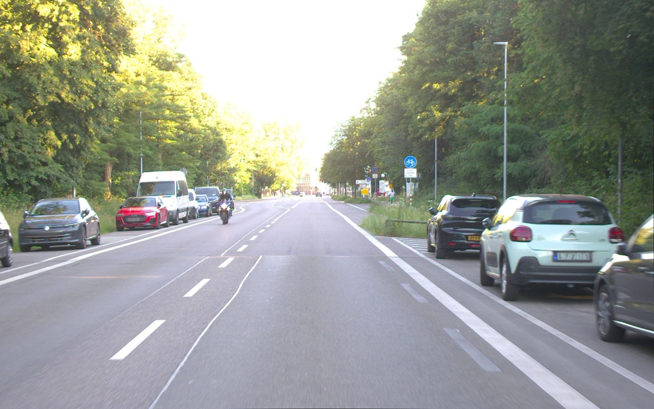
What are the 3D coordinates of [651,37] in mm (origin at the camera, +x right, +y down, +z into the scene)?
(6575, -3257, 23516)

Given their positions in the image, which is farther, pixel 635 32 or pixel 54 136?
pixel 54 136

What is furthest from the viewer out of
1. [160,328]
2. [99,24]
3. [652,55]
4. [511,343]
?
[99,24]

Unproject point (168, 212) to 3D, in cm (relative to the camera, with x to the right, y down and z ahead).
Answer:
(-653, 48, 4889)

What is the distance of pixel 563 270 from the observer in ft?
51.1

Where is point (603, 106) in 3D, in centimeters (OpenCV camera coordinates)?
(620, -206, 2592)

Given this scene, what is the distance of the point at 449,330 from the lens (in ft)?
41.6

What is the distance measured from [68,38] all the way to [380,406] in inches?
2078

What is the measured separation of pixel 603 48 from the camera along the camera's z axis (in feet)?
87.4

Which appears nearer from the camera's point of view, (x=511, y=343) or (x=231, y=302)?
(x=511, y=343)

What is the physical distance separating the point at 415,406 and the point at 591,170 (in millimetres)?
40381

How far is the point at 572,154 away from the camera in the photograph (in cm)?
4673

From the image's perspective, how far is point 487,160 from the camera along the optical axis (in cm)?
7138

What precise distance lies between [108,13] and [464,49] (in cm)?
2389

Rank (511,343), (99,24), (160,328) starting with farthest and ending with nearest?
1. (99,24)
2. (160,328)
3. (511,343)

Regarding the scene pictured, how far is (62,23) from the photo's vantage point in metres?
55.0

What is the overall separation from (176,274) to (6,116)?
35473mm

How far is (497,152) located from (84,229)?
125 feet

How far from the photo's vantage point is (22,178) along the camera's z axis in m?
57.0

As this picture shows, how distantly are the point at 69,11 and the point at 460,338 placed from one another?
151 ft

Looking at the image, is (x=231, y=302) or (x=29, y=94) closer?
(x=231, y=302)

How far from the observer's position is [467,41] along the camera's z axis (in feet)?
233

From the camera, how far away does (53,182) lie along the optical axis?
56013 millimetres
